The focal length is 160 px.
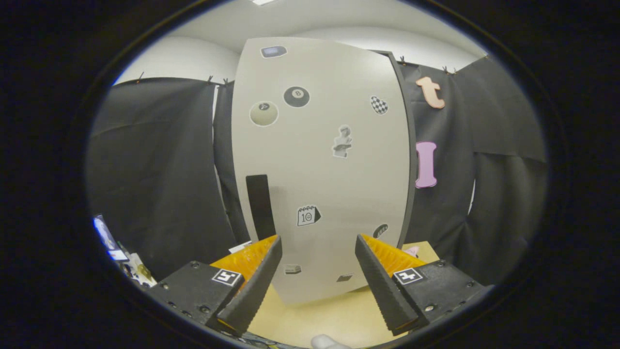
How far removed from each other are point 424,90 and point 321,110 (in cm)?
95.7

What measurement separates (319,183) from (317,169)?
26 mm

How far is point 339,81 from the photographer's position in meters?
0.227

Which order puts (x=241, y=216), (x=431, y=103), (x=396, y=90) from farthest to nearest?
(x=241, y=216), (x=431, y=103), (x=396, y=90)

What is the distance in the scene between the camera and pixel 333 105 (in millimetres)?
233

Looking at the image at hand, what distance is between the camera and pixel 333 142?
0.245 metres

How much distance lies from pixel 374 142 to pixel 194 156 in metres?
1.127

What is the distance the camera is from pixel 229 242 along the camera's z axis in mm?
1054

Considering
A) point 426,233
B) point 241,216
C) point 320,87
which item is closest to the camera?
point 320,87

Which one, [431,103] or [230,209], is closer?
[431,103]

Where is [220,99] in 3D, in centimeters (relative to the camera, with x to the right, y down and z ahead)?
(-76.7, -75.5, 94.4)

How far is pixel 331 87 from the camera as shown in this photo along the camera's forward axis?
0.738ft

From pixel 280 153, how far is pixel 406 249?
922 mm

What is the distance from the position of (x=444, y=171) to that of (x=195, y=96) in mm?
1857

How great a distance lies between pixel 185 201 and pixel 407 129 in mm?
1250

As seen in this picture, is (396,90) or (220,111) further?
(220,111)

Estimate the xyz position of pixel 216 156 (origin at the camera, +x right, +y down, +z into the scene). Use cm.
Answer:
(-73.3, -20.8, 100.2)

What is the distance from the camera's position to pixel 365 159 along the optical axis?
10.72 inches

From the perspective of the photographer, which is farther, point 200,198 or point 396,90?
point 200,198

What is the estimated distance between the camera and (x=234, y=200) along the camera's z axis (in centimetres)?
104.8

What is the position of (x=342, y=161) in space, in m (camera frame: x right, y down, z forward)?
(0.045, -0.036, 0.257)

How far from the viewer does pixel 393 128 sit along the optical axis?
0.931ft

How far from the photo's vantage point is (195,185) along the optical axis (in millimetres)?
875
